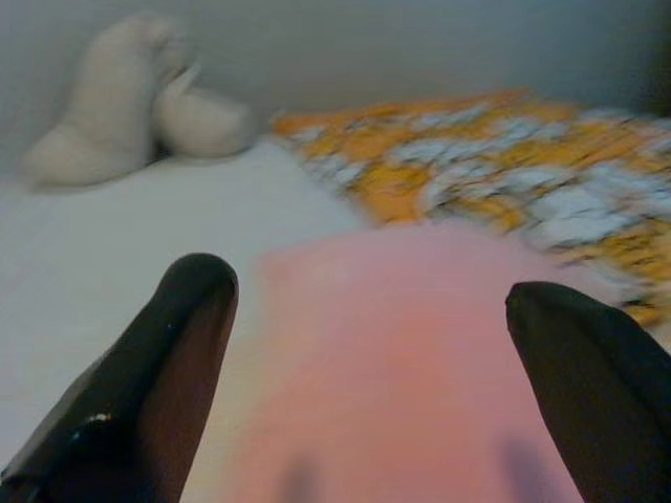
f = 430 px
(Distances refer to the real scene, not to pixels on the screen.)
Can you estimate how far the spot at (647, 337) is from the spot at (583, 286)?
39.1 centimeters
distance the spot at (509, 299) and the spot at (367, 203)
55.7 centimeters
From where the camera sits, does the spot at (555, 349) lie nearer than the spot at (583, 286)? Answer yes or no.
Yes
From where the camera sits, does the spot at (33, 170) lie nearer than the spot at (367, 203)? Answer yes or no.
No
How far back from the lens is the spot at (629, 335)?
7.3 centimeters
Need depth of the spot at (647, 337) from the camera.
7.3 centimeters
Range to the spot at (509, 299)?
10.7 centimeters
